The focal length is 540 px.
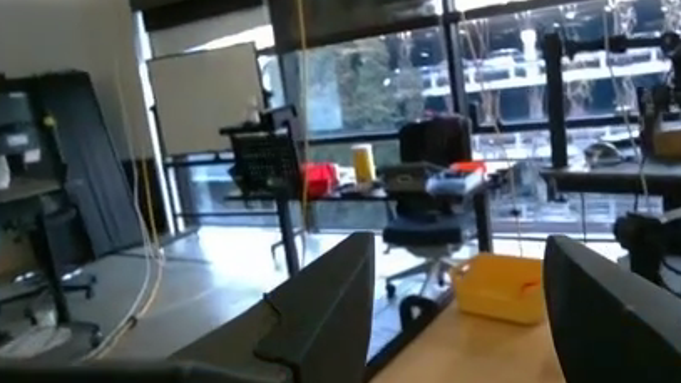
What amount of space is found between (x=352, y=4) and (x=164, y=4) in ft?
6.423

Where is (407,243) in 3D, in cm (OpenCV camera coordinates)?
(40.0, 30.2, 317.4)

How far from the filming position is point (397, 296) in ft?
11.265

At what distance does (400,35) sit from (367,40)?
284mm

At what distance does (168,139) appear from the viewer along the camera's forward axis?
15.299ft

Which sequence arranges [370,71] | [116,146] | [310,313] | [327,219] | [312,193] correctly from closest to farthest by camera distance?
[310,313] → [312,193] → [370,71] → [327,219] → [116,146]

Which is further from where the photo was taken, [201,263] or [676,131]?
[201,263]

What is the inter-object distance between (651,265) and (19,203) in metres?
3.122

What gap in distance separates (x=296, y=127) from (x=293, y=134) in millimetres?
66

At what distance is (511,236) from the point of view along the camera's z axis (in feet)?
10.177

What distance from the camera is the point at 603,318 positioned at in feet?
0.249

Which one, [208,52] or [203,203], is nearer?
[208,52]

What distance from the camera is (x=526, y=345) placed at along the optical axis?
889 mm

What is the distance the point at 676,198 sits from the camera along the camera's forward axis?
1.233 m

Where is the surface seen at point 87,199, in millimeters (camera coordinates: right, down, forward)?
(-2072, 61, 4799)

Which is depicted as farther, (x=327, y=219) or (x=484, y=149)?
(x=327, y=219)

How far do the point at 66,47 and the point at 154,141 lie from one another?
3.426 ft

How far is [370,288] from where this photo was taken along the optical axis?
0.098 m

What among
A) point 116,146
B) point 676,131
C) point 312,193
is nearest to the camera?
point 676,131

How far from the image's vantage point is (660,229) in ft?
3.063

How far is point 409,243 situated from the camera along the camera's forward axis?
3.167m

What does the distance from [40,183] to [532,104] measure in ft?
9.860

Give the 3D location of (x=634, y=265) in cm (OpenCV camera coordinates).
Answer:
(55.7, 14.1, 96.8)
